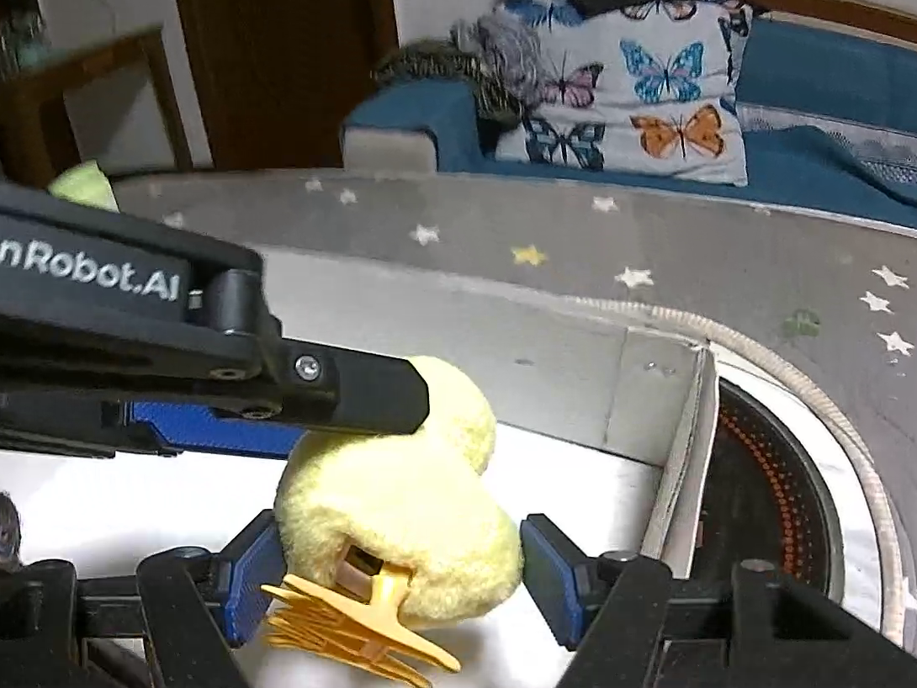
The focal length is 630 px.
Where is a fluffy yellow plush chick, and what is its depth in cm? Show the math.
Location: (414, 503)
Endpoints: (278, 522), (480, 481)
Apparent span = √((480 - 278)² + (522 - 481)²) = 206 px
Physical span ≈ 4.4 cm
Depth = focal length × physical span / apparent span = 630 × 4.4 / 206 = 13.5 cm
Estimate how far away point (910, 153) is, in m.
1.233
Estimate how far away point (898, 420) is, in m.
0.248
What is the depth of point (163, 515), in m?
0.261
